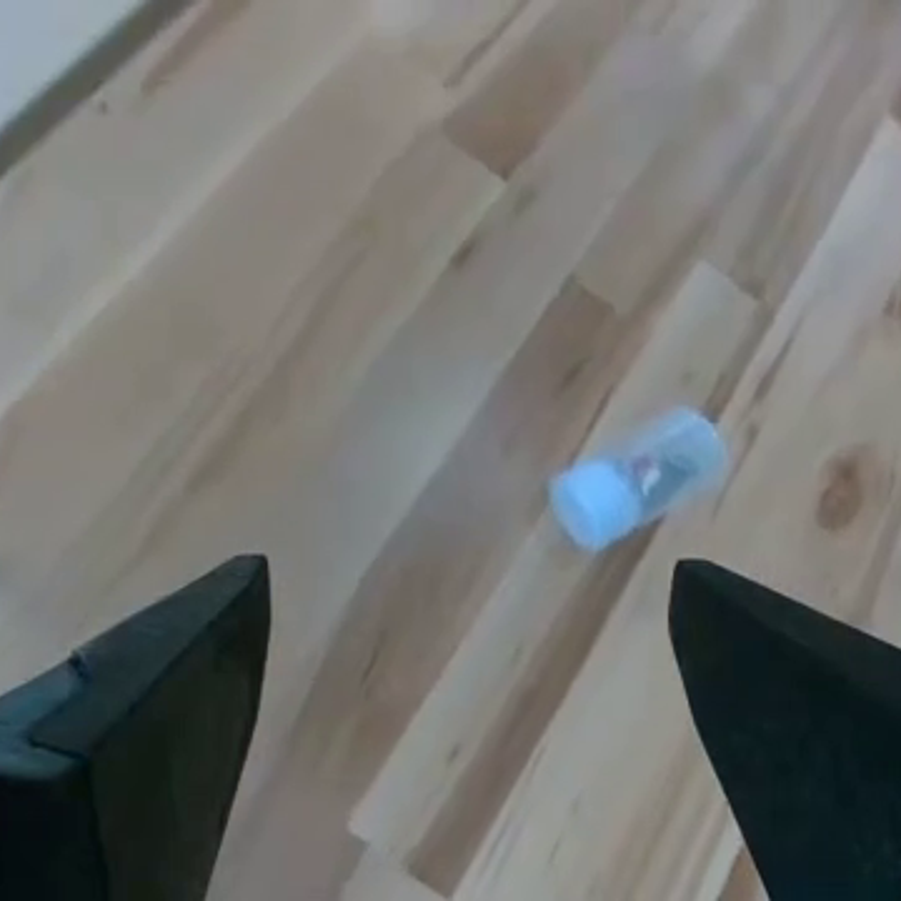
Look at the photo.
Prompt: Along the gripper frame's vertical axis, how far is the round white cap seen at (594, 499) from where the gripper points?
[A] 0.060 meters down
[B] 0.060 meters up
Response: A

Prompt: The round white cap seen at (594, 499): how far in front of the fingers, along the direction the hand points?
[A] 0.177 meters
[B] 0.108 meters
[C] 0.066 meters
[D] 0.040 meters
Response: A

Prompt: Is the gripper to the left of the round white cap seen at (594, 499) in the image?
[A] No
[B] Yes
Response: B

